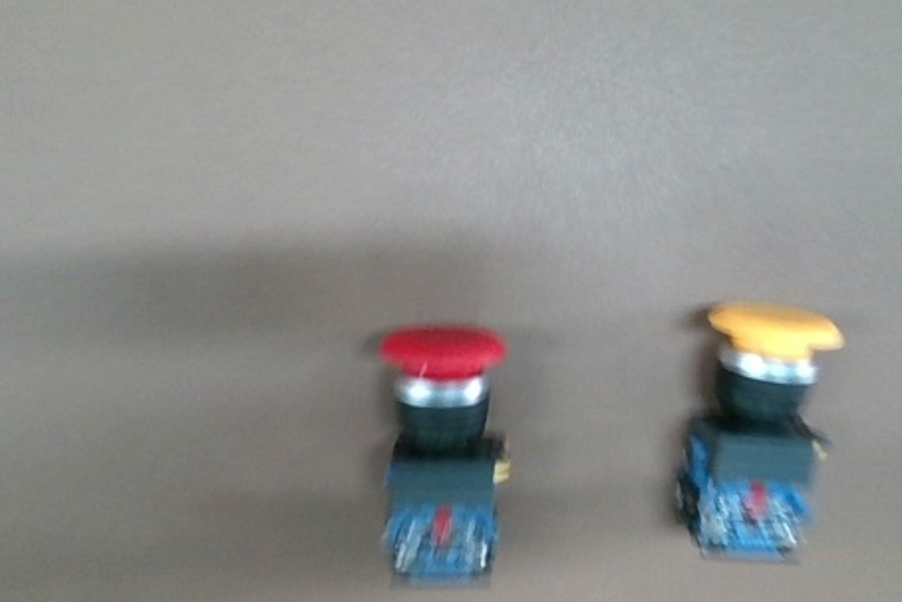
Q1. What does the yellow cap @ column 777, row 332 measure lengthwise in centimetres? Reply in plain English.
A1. Probably 3.8 cm.

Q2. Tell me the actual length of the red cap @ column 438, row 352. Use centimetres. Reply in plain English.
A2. 3.7 cm end to end.

